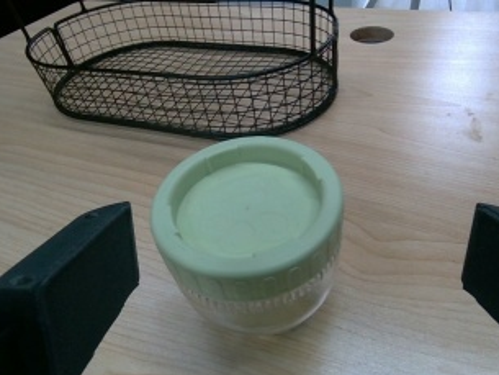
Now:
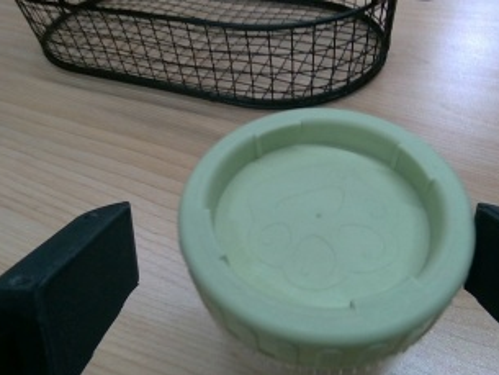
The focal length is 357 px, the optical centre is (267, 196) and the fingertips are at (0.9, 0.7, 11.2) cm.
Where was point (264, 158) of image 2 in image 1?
[214, 173]
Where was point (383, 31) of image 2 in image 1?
[333, 71]
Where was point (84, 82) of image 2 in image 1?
[89, 127]
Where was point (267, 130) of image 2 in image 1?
[214, 154]
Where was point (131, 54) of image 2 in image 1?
[126, 103]
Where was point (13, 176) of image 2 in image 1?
[32, 204]
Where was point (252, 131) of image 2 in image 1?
[203, 155]
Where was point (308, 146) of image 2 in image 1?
[246, 163]
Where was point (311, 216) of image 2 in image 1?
[242, 208]
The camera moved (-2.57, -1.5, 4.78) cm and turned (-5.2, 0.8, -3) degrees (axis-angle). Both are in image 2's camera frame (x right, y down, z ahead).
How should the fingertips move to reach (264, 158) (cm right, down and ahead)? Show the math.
In image 1: (214, 173)
Lens distortion: small
With the camera's turn undone = (214, 173) rotated by (5.2, -0.8, 3) degrees = (210, 137)
Shift in x = 210 − 264 = -54 px
Pixels from centre = 210 − 267 = -57 px
Depth = (focal length × move right − pixels from centre × move ahead) ÷ shift = (357 × (-2.57) − (-57) × 4.78) ÷ (-54) = (-917.49 − (-272.46)) ÷ (-54) = -645.03 ÷ (-54) = 11.9 cm
Right of the camera = (x − centre x) × depth ÷ focal length = (264 − 267) × 11.9 ÷ 357 = -0.1 cm
Down from the camera = (y − centre y) × depth ÷ focal length = (158 − 196) × 11.9 ÷ 357 = -1.3 cm
From the fingertips = (right, down, depth) − fingertips = (-0.1, -1.3, 11.9) − (0.9, 0.7, 11.2) = (-1.0, -2.0, 0.7) cm
Between the fingers? maybe
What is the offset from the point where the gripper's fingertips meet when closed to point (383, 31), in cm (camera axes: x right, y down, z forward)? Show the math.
In image 1: (333, 71)
Lens distortion: small
With the camera's turn undone = (333, 71) rotated by (5.2, -0.8, 3) degrees = (338, 37)
Shift in x = 338 − 383 = -45 px
Pixels from centre = 338 − 267 = 71 px
Depth = (focal length × move right − pixels from centre × move ahead) ÷ shift = (357 × (-2.57) − 71 × 4.78) ÷ (-45) = (-917.49 − 339.38) ÷ (-45) = -1256.87 ÷ (-45) = 27.9 cm
Right of the camera = (x − centre x) × depth ÷ focal length = (383 − 267) × 27.9 ÷ 357 = 9.1 cm
Down from the camera = (y − centre y) × depth ÷ focal length = (31 − 196) × 27.9 ÷ 357 = -12.9 cm
From the fingertips = (right, down, depth) − fingertips = (9.1, -12.9, 27.9) − (0.9, 0.7, 11.2) = (8.2, -13.6, 16.7) cm
Between the fingers? no
